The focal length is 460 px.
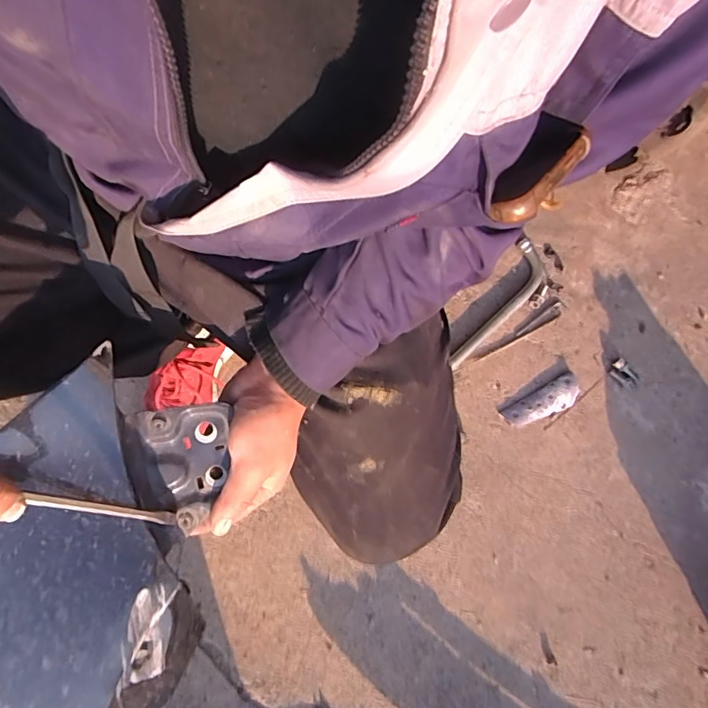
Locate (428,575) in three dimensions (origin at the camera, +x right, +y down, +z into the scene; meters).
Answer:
(0.111, 0.330, 0.670)

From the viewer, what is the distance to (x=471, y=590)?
663mm

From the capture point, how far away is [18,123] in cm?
39.6

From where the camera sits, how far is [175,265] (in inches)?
15.50

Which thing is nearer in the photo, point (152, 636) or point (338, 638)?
point (152, 636)

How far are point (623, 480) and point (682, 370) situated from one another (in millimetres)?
240

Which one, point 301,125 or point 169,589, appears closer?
point 301,125

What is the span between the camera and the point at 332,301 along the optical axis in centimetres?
36.9

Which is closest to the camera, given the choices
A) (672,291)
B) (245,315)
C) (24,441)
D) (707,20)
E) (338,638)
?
(707,20)

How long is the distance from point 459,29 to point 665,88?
0.590 ft

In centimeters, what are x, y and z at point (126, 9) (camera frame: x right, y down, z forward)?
(-8.1, -12.2, 16.9)

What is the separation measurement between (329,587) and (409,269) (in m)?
0.52

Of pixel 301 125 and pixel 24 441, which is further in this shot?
pixel 24 441

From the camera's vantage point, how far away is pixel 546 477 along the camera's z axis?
0.72 meters

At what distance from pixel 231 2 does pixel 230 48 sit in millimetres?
20

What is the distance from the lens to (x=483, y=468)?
2.381 feet

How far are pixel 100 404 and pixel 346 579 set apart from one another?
0.48m

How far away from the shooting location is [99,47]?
18.2cm

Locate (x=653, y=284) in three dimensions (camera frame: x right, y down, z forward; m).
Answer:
(0.566, -0.131, 0.863)

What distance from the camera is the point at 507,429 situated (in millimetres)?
744

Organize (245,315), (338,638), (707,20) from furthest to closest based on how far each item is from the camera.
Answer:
(338,638) → (245,315) → (707,20)

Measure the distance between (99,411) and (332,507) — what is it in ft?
0.74

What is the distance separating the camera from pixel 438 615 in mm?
650
